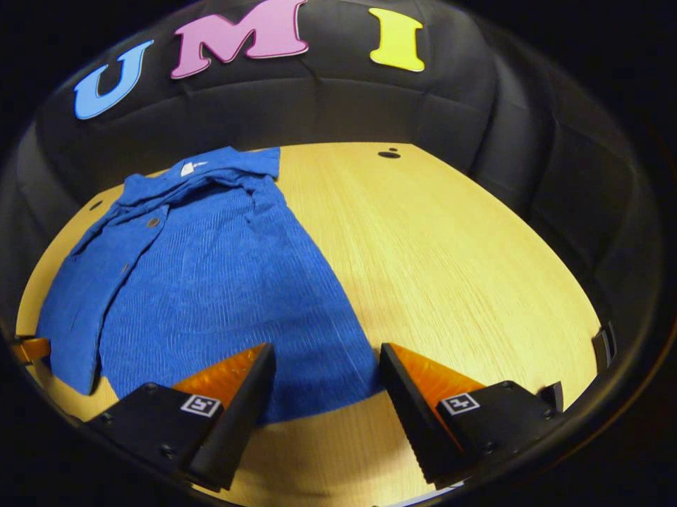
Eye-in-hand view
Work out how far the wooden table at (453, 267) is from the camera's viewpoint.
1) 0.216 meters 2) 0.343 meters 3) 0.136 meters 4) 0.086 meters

1

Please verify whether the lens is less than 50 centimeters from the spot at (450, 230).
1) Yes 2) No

1

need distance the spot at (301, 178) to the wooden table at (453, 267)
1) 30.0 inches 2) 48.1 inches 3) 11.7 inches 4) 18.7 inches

3

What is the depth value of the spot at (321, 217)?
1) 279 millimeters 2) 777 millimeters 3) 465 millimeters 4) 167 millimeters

1

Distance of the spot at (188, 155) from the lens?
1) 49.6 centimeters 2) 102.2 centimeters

1

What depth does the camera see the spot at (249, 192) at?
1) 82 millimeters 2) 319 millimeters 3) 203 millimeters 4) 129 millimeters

2

